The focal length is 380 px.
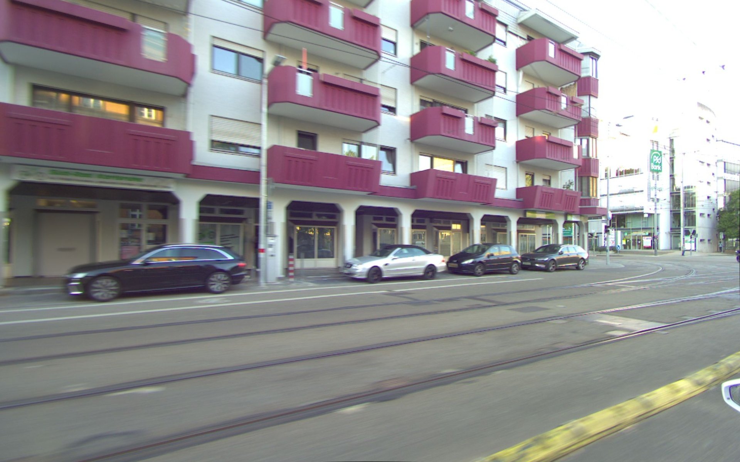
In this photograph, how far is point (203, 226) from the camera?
55.5ft

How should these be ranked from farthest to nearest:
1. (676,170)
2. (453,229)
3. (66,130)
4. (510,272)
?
1. (676,170)
2. (453,229)
3. (510,272)
4. (66,130)

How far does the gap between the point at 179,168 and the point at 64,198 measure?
246 inches

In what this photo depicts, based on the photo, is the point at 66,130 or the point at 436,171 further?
the point at 436,171

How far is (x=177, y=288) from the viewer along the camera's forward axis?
38.3 feet

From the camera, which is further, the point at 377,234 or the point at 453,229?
the point at 453,229

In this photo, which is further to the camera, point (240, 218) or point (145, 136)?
point (240, 218)

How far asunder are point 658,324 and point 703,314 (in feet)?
6.86

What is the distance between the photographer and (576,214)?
88.0 feet

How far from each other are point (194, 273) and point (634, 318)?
1087 centimetres

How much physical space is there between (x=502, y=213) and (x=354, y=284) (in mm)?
13015

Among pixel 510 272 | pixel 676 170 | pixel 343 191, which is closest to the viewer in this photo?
pixel 343 191

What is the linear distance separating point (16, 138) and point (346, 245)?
11.0 m

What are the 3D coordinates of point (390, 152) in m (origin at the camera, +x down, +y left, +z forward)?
(-3.82, -0.87, 18.46)

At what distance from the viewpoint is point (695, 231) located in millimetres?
65425

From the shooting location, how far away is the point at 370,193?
1739 centimetres

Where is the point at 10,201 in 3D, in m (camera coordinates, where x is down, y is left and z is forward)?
(-1.10, 13.02, 13.63)

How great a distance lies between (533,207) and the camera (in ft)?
77.5

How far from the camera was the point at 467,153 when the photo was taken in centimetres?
2095

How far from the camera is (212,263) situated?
11309mm

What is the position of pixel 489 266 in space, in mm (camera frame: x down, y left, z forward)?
(1542, -5700, 18537)

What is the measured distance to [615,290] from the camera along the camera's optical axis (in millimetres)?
11567

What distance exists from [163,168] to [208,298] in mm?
4553
